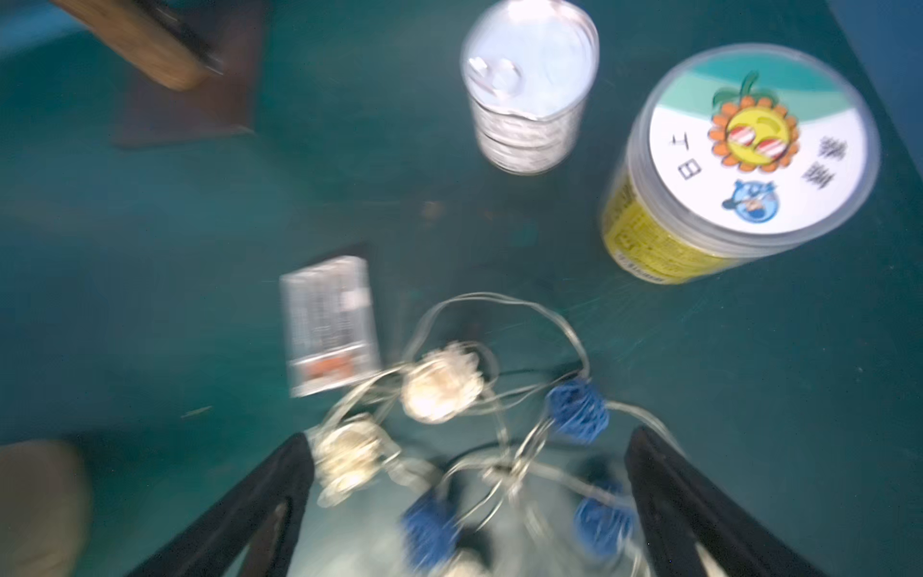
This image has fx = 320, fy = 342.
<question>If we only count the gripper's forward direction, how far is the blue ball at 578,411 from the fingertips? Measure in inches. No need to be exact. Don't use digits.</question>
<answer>three inches</answer>
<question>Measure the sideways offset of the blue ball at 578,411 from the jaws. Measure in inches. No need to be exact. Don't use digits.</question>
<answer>right by three inches</answer>
